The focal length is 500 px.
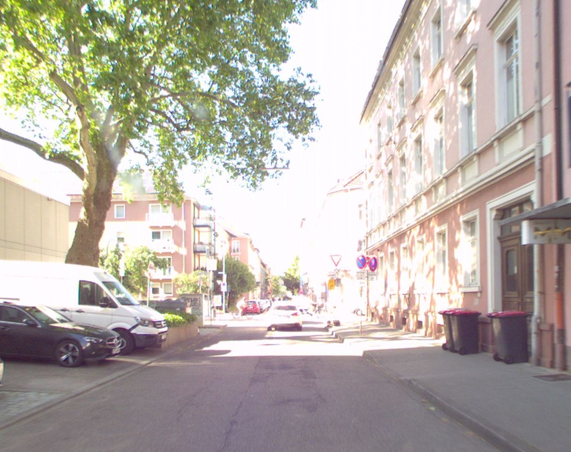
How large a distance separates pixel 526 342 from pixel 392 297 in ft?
42.8

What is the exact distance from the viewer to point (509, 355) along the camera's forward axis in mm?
10102

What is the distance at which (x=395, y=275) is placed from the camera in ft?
75.8

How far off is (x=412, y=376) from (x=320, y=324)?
884 inches

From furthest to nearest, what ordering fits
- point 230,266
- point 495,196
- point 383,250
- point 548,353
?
point 230,266
point 383,250
point 495,196
point 548,353

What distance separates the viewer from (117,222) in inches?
2126

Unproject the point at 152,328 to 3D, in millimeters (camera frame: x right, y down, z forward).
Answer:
(-3841, 2964, 14236)

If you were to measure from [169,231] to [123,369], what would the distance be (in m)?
43.8

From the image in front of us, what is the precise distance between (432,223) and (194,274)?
37.9 m

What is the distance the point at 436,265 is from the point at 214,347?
807cm

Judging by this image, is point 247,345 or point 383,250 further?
point 383,250

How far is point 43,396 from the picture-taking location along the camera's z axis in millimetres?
7970

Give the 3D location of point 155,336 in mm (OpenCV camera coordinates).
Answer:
(-3795, 3192, 14291)

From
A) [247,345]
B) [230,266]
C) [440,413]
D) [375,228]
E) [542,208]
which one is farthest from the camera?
[230,266]

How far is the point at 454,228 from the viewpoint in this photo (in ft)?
49.4

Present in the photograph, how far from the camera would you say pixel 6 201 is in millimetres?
22719

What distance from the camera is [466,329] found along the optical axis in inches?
479

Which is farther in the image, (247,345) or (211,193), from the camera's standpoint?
(211,193)

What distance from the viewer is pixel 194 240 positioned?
54943mm

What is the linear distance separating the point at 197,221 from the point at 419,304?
3931 centimetres

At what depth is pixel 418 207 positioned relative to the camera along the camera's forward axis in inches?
765

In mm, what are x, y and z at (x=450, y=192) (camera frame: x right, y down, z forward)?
(5001, -935, 15596)

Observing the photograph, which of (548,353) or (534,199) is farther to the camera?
(534,199)
